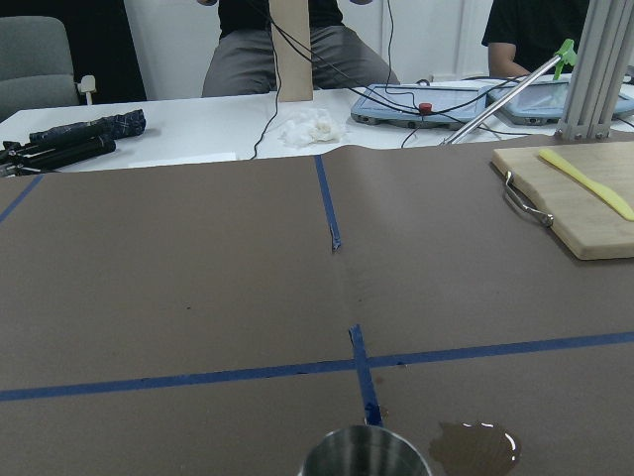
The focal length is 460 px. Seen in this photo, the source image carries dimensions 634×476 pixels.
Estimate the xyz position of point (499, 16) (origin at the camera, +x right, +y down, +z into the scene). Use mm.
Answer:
(644, -792, 1624)

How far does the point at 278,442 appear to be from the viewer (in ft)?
0.99

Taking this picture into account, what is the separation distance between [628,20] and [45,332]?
29.82 inches

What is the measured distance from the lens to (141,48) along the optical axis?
2.27 m

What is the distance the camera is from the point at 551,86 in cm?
115.3

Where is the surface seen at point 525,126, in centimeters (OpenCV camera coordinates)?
(46.0, -25.2, 101.8)

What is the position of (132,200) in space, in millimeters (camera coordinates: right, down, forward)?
(-236, -51, 588)

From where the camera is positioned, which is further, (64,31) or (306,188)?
(64,31)

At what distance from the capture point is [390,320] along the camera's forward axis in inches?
15.40

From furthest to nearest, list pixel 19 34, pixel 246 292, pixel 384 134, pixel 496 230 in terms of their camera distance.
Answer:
pixel 19 34 → pixel 384 134 → pixel 496 230 → pixel 246 292

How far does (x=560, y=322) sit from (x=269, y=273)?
0.26 metres

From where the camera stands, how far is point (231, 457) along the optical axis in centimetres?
29.4

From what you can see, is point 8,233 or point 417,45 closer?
point 8,233

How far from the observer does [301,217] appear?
1.764ft

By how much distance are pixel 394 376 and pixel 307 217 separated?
0.24 m

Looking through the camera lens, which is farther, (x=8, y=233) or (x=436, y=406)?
(x=8, y=233)

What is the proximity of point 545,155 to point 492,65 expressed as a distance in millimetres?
1251

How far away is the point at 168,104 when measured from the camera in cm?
126.0

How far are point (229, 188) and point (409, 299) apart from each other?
302 mm

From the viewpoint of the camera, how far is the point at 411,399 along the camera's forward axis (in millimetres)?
326

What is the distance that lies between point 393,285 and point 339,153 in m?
0.30

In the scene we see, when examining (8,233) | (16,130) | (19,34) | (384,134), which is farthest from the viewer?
(19,34)

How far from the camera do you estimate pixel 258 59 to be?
1.40 meters
